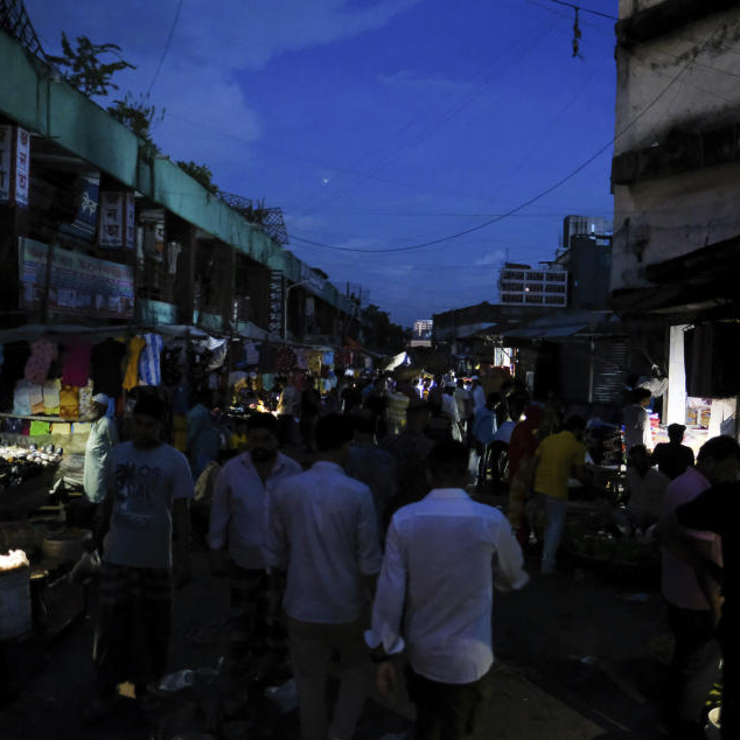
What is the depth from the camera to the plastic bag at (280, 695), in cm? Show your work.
Edge pixels: (287, 679), (287, 712)
Real size parallel to the image plane ≈ 22.8 cm
Size in the image = 712 - 679 = 33 px
Focal length ≈ 720 px
Distance = focal length × real size / size in the image = 720 × 22.8 / 33 = 497.5 cm
